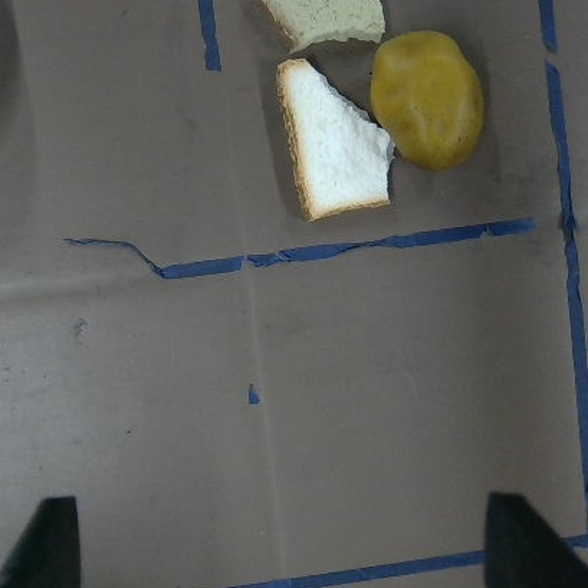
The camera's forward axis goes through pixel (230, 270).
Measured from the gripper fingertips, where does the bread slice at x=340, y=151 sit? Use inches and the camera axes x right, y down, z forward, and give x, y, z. (2.5, -5.4, 11.6)
